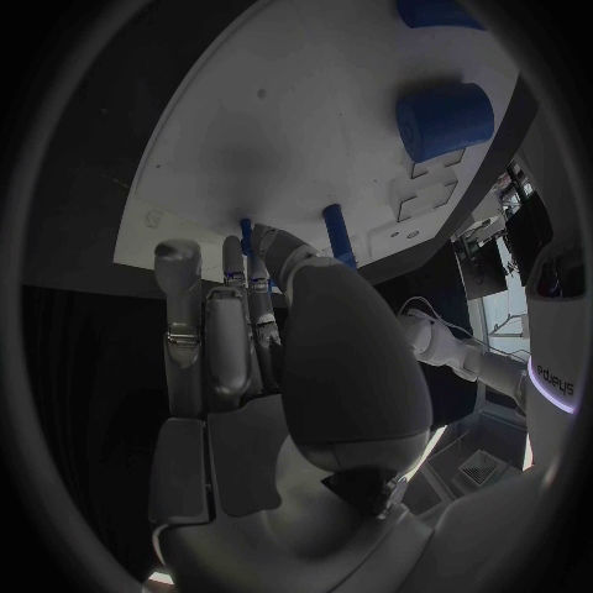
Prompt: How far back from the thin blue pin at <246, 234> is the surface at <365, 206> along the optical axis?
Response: 3.7cm

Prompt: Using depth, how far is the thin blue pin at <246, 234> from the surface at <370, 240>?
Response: 18.4cm

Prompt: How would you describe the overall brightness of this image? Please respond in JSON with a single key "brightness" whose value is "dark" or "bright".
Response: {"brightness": "dark"}

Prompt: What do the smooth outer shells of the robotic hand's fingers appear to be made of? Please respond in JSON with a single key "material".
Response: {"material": "metal or hard plastic"}

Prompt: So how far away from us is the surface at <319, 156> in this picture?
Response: 8.6cm

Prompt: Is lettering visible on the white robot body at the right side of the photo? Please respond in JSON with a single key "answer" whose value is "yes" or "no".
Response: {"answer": "yes"}

